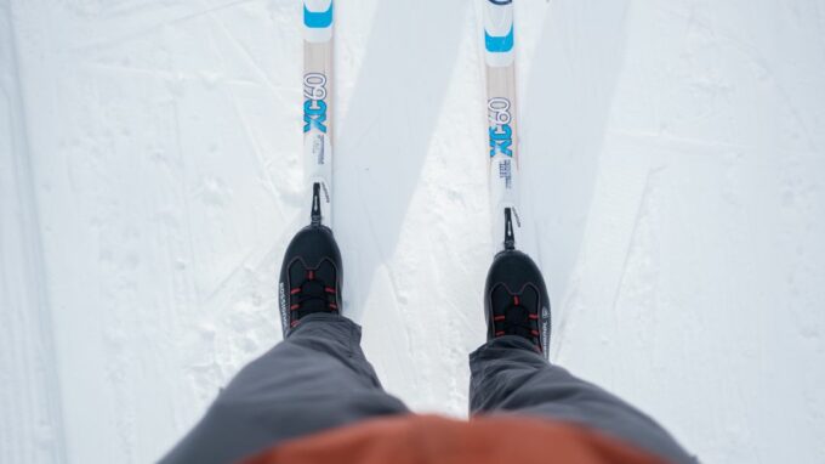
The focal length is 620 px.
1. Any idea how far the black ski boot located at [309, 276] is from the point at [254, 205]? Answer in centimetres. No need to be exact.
17 cm
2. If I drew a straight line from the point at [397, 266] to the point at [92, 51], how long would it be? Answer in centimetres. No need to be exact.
66 cm
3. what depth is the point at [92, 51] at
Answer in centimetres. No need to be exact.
110 cm
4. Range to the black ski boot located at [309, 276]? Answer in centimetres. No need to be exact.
103 cm
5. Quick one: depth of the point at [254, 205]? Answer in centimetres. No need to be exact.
108 cm
